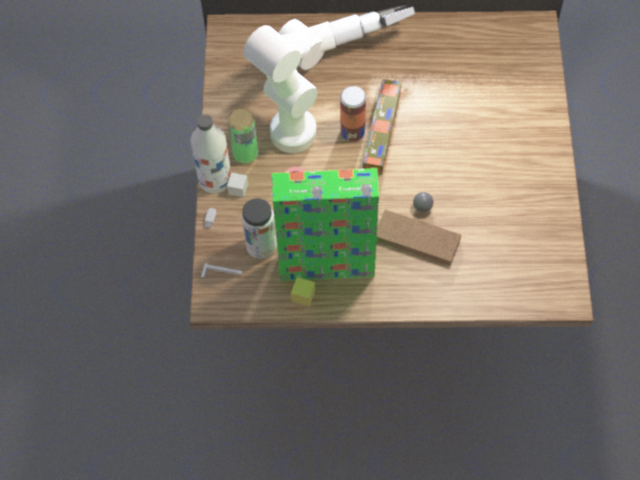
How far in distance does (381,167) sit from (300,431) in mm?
779

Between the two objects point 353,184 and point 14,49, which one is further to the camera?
point 14,49

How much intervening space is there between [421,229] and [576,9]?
140.3 centimetres

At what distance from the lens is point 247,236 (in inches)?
92.13

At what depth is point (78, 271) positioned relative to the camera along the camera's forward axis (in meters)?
3.135

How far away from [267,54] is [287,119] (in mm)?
253

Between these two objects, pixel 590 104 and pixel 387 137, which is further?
pixel 590 104

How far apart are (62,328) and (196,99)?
0.772 metres

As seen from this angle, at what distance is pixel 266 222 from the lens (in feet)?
7.516

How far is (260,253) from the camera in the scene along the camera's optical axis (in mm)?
2383

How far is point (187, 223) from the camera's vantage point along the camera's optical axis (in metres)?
3.199

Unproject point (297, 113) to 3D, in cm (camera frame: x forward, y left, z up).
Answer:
(240.5, 4.5, 25.4)

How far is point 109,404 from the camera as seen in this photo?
2.957 meters

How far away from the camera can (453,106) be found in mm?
2578

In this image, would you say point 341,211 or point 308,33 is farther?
point 308,33

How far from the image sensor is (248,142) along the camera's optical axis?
244.7cm

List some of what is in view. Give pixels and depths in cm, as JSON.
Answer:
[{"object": "block", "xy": [303, 291], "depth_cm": 233.2}, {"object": "jar", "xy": [259, 228], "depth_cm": 229.6}]

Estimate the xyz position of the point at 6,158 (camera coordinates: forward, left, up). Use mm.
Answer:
(3307, 867, 225)
